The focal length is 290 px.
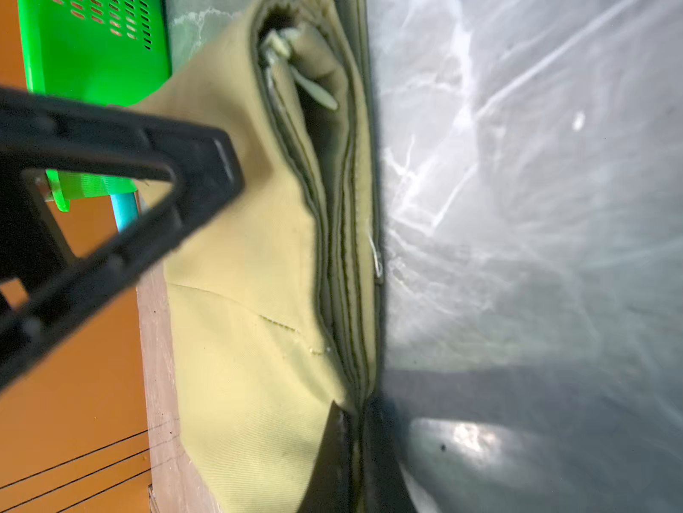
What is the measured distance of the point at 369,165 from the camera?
8.8 cm

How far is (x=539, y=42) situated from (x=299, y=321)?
0.307 ft

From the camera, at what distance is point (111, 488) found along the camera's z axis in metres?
0.611

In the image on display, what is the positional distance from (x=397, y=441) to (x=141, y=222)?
0.296ft

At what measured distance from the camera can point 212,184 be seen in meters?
0.071

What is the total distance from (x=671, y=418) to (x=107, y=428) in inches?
32.27

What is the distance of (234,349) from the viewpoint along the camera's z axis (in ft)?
0.435

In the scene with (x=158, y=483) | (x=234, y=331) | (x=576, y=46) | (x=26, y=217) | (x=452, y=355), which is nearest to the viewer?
(x=576, y=46)

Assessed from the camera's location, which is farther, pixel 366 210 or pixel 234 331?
pixel 234 331

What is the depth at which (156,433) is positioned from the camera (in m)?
0.499

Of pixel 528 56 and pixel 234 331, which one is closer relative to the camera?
pixel 528 56

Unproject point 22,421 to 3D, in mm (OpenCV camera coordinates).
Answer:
(-558, 271, 548)

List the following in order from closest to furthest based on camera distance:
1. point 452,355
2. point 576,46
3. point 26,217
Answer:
point 576,46 → point 452,355 → point 26,217

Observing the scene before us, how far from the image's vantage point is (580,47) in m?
0.050

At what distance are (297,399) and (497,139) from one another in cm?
9.7

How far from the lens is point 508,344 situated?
0.064 metres

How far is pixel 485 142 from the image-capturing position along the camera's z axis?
0.213 ft

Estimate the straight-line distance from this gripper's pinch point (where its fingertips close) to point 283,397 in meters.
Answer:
0.030

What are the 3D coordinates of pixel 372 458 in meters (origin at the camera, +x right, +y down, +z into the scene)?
(0.008, 0.044, 0.068)

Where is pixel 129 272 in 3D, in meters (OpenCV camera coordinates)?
(-0.044, 0.003, 0.064)

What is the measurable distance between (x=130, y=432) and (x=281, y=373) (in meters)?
0.726

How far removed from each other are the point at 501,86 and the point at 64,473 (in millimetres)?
855

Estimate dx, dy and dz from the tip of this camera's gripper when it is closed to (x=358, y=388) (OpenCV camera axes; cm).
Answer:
(0.1, -0.9, -0.5)

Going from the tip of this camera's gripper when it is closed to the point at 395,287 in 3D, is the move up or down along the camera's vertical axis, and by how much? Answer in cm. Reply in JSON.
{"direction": "up", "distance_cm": 3.9}

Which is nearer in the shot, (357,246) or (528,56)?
(528,56)

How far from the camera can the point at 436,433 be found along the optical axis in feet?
0.262

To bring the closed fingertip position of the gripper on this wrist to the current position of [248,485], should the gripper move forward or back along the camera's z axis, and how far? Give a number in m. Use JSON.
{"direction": "forward", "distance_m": 0.034}
